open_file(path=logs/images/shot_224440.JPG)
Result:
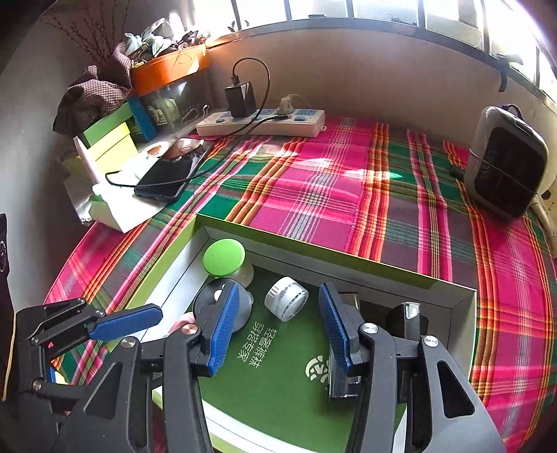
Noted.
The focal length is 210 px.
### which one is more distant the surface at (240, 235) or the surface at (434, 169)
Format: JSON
{"estimate": "surface at (434, 169)"}

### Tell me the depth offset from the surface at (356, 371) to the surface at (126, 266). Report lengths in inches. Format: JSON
{"estimate_in": 5.7}

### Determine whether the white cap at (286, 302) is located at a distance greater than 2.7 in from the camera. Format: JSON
{"estimate": true}

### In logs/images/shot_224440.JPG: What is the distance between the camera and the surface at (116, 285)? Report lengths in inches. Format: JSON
{"estimate_in": 7.5}

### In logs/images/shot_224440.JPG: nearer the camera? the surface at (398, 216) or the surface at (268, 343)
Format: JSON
{"estimate": "surface at (268, 343)"}

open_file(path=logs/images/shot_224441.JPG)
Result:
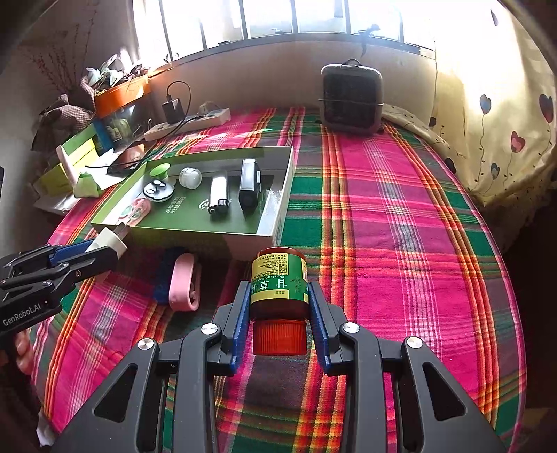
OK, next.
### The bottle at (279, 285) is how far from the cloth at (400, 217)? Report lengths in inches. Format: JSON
{"estimate_in": 6.6}

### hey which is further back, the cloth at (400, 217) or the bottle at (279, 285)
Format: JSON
{"estimate": "cloth"}

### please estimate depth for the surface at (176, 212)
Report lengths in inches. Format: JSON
{"estimate_in": 9.5}

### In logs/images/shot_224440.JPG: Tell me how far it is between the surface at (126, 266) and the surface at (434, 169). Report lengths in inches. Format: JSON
{"estimate_in": 17.1}

